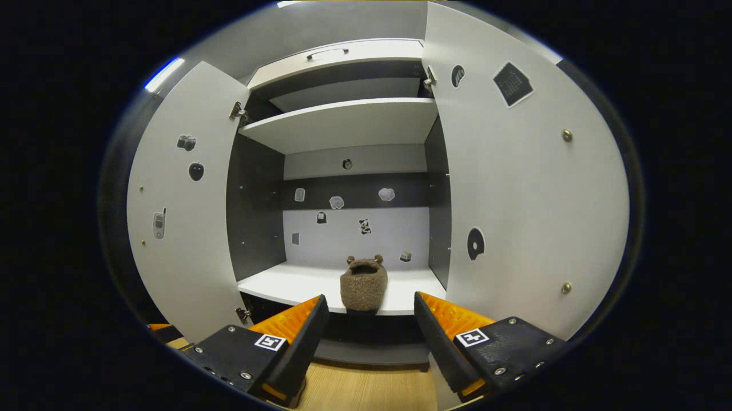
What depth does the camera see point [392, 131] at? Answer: The z-distance from the camera to point [392, 131] is 44.0 centimeters.
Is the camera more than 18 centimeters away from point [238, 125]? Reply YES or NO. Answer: YES.
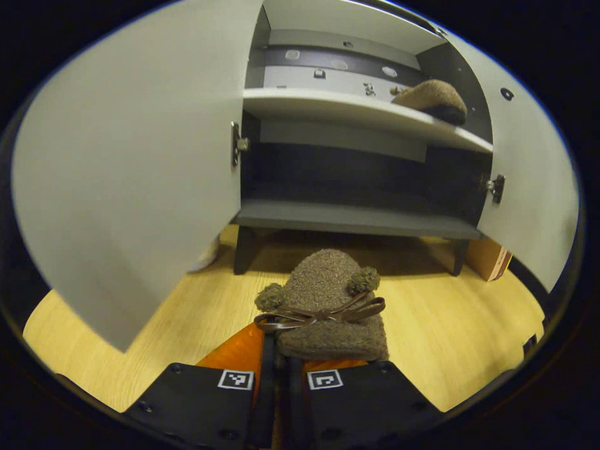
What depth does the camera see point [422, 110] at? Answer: The z-distance from the camera to point [422, 110] is 25.1 centimeters.
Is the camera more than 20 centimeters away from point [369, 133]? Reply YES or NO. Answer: YES.
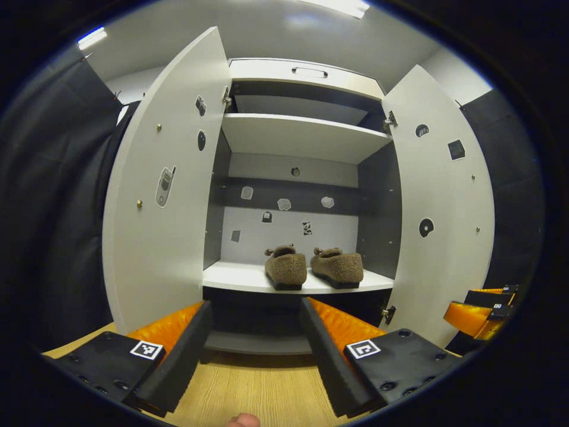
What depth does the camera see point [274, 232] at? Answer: The z-distance from the camera to point [274, 232] is 70.1 centimeters.
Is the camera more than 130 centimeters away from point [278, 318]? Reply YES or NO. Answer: NO.
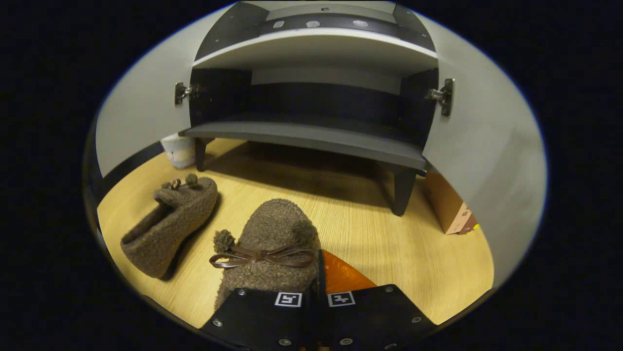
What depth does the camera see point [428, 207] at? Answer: The z-distance from the camera to point [428, 207] is 25.2 centimeters.
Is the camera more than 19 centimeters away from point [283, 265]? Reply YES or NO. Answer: NO.
